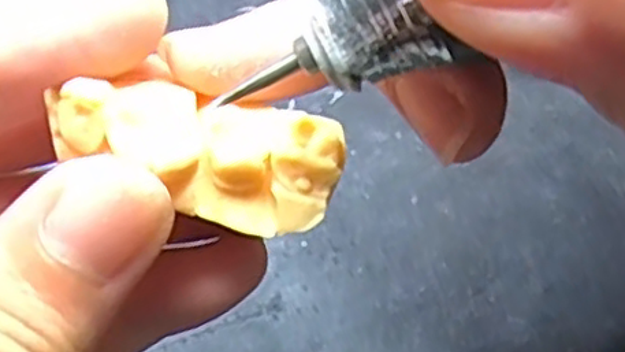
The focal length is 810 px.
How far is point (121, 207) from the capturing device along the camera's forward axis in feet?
0.32

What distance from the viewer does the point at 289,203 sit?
0.10 m

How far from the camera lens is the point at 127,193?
0.318 feet

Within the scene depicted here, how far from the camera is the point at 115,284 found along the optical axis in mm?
103

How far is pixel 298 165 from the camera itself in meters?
0.10

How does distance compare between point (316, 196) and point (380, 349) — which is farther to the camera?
point (380, 349)

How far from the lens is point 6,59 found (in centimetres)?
9.4

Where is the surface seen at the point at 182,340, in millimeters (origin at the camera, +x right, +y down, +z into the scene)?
(-32, 41, 201)

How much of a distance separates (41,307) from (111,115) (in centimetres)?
2.4

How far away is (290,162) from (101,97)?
0.02 meters

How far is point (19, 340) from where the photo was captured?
9.6 centimetres

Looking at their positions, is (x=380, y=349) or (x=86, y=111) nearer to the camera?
(x=86, y=111)

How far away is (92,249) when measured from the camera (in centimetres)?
9.8

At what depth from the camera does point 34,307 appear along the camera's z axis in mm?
98

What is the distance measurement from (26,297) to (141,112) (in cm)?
2.6

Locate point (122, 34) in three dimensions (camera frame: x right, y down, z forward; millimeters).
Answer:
(-23, -17, 100)

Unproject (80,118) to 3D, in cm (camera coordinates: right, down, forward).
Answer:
(-2.8, -0.7, 9.8)

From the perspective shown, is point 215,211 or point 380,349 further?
point 380,349
